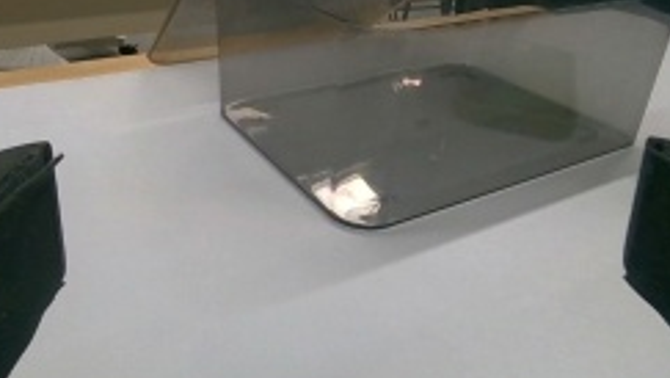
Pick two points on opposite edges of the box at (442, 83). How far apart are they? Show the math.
Physical size ≈ 25.2 cm
Endpoints: (220, 90), (653, 78)
Size in the image = √((653 - 220)² + (90 - 78)²) = 433 px
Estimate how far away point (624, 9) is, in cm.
30.3
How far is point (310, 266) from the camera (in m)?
0.255
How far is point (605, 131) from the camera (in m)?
0.341
